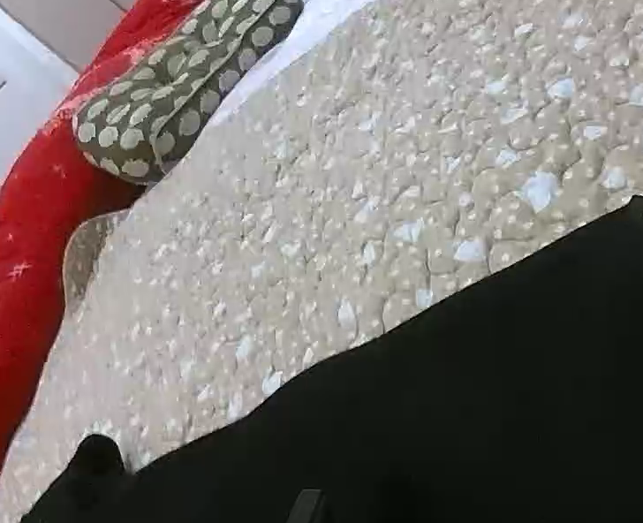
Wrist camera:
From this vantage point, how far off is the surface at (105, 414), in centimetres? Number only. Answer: 36.5
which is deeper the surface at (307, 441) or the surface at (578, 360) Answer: surface at (307, 441)
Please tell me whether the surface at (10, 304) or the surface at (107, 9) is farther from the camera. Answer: surface at (107, 9)
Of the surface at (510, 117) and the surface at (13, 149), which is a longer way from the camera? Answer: surface at (13, 149)
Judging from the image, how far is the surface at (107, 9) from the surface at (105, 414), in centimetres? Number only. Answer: 234.6
